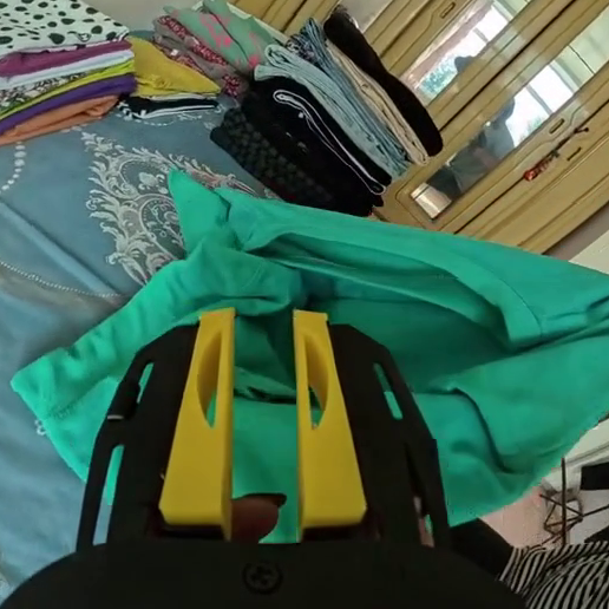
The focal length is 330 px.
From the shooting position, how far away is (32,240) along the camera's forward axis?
310mm

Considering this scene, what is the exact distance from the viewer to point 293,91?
605mm

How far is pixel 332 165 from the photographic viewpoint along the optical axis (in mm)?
679

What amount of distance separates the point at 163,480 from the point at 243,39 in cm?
109.1

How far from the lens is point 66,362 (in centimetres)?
24.6

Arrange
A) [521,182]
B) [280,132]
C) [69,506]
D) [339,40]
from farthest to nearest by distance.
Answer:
[521,182], [280,132], [339,40], [69,506]

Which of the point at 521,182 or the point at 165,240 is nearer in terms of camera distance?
the point at 165,240

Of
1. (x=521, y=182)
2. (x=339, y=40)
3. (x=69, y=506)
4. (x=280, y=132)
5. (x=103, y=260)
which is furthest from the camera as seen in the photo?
(x=521, y=182)

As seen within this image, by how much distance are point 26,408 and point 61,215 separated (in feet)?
0.85

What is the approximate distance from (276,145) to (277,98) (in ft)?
0.33

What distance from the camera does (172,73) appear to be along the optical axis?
0.65 metres

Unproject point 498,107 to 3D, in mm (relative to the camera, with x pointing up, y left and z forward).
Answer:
(759, -767, 1049)

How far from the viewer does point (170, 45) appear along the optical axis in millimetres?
800

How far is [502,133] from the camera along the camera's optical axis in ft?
3.64

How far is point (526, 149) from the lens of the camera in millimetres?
1082

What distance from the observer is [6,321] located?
248mm

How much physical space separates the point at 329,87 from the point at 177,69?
42.0cm

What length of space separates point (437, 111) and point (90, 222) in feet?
4.27

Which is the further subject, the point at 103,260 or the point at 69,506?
the point at 103,260

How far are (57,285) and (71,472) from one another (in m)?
0.21

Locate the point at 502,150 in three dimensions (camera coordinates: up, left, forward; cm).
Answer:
(62.5, -81.2, 114.9)

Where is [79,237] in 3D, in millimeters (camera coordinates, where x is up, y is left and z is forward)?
(89, 282, 354)
